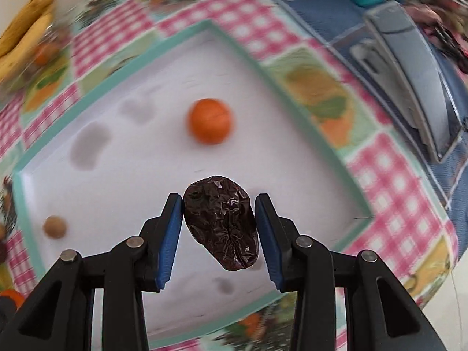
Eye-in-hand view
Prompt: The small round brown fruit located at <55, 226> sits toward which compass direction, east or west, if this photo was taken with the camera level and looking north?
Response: West.

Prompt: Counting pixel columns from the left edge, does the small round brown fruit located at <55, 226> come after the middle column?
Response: No.

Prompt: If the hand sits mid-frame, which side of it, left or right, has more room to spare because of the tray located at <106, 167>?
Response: Right.

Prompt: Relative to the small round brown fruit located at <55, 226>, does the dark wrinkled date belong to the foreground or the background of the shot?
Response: The foreground.

